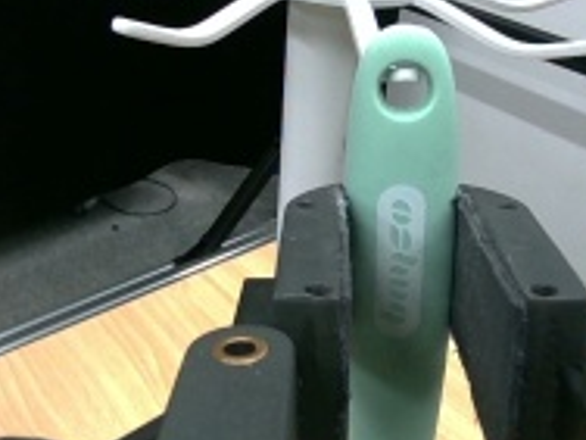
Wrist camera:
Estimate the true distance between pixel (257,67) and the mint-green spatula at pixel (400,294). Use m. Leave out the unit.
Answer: 1.79
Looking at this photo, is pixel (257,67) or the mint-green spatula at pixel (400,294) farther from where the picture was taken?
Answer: pixel (257,67)
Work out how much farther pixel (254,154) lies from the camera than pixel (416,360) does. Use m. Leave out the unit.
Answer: 1.87
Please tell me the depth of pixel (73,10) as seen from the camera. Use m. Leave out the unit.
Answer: 1.44
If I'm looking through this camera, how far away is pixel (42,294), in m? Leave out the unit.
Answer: 1.60
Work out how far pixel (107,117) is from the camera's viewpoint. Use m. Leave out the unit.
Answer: 1.64
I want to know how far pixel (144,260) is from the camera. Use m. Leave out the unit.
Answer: 1.73
